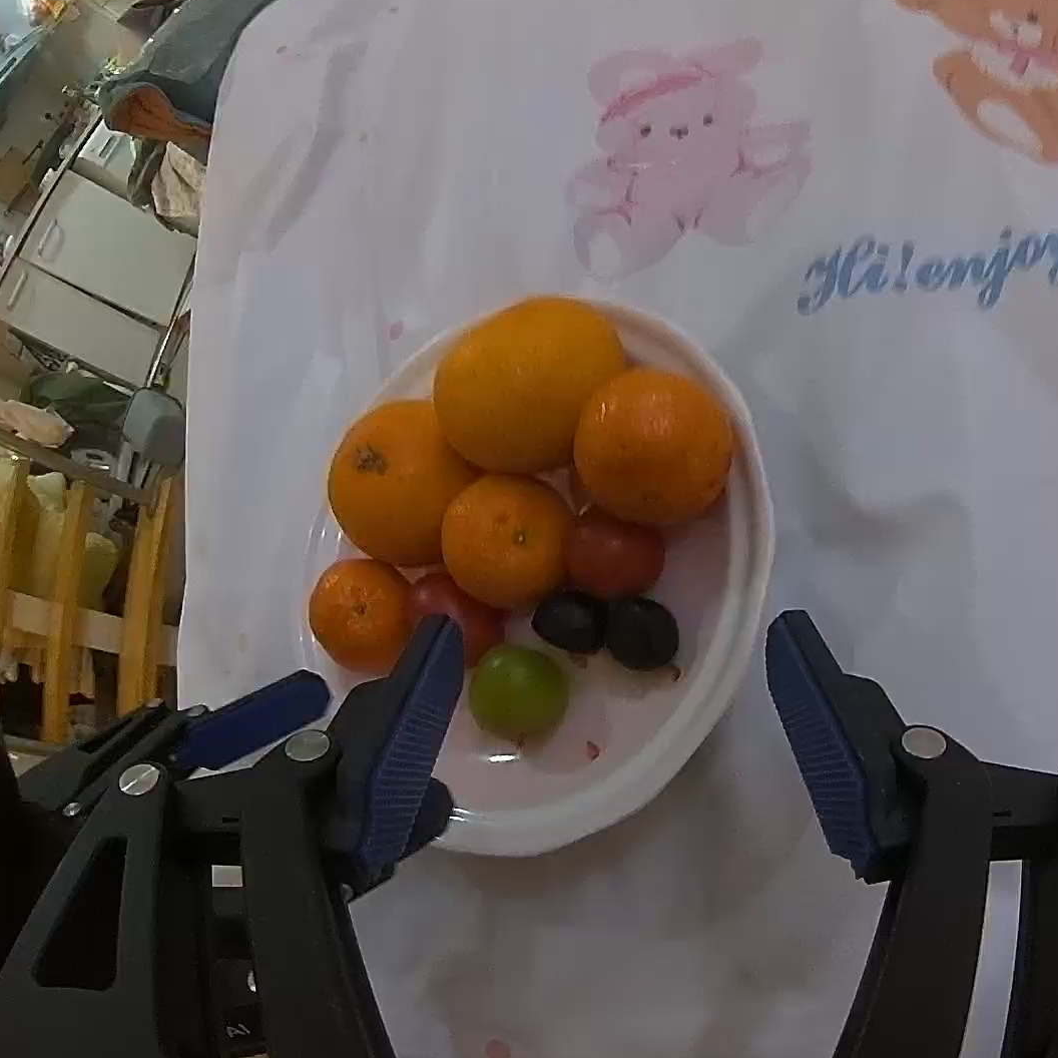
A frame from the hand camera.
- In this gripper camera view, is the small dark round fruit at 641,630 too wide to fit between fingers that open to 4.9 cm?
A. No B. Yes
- A
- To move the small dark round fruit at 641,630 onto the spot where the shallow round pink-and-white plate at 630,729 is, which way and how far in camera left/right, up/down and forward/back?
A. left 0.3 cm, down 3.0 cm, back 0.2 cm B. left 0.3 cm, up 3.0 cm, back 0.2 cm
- A
